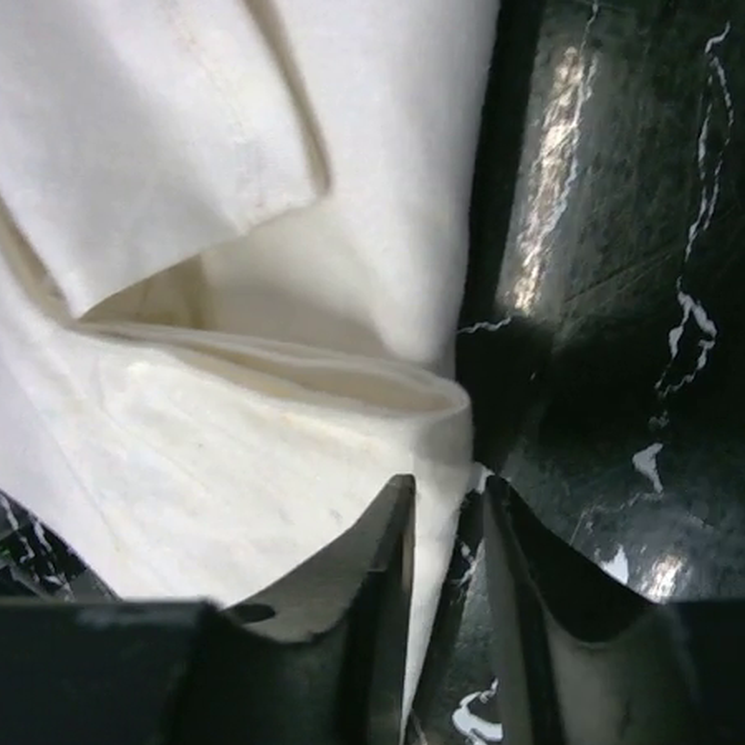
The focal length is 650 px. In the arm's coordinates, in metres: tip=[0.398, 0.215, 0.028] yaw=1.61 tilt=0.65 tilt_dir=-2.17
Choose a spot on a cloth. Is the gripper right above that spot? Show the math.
Cloth: at (192, 280)
Where the gripper would land: (455, 481)
Offset right in the image: about -0.080 m
Offset up in the image: about 0.036 m
Image right, in the arm's axes = (cos(yaw), sin(yaw)) = (cos(1.61), sin(1.61)) = (-0.039, 0.999)
Image up, in the arm's axes = (-sin(yaw), cos(yaw)) = (-0.999, -0.039)
Move = offset right * image right + offset up * image up = -0.080 * (-0.039, 0.999) + 0.036 * (-0.999, -0.039) = (-0.033, -0.081) m
Target = tip + move = (0.398, 0.215) + (-0.033, -0.081) = (0.365, 0.134) m
Distance to move = sqrt((-0.033)^2 + (-0.081)^2) = 0.087 m
Lined up (within 0.02 m)? 0.087 >= 0.02, so no
